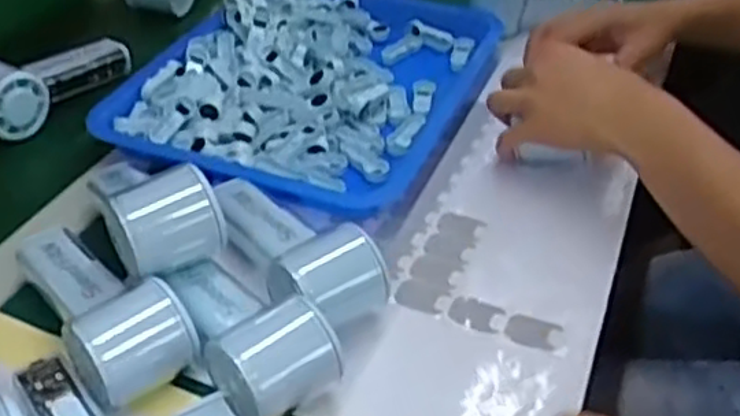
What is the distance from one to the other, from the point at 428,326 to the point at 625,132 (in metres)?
0.183

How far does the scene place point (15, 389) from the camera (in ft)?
1.440

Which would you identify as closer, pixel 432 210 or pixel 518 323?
pixel 518 323

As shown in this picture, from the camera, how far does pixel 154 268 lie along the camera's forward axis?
1.694ft

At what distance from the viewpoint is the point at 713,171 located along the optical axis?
1.702 feet

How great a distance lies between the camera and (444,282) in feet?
1.862

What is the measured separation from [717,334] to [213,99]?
1.650 feet

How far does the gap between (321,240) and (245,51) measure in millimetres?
275

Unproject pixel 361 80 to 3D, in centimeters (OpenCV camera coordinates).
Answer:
(-0.8, -11.2, 73.6)

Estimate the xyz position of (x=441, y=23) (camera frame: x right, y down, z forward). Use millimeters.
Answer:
(73, -187, 857)

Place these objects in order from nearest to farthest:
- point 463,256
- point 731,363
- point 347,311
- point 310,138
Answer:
1. point 347,311
2. point 463,256
3. point 310,138
4. point 731,363

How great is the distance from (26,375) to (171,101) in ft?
0.955

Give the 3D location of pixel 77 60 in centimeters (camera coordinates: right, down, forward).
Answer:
(-26.6, -13.4, 75.7)

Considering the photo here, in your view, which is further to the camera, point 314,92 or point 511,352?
point 314,92

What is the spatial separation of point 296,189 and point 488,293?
16.1 cm

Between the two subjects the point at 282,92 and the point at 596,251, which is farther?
the point at 282,92

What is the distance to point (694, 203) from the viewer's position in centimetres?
52.7

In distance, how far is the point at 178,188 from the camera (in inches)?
20.29

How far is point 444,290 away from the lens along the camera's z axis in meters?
0.561

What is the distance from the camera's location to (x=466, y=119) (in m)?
0.736

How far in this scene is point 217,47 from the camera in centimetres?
74.5

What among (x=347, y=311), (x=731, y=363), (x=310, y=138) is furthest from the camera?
(x=731, y=363)

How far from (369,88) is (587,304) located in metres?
0.268
